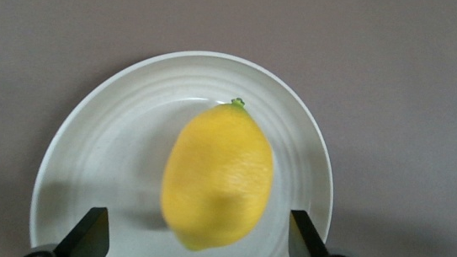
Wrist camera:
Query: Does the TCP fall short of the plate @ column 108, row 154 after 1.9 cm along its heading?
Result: Yep
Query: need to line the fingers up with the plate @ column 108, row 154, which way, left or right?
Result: Left
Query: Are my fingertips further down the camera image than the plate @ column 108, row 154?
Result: Yep
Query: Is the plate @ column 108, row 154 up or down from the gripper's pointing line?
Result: Up
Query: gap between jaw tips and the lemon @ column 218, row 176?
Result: 2.9 cm
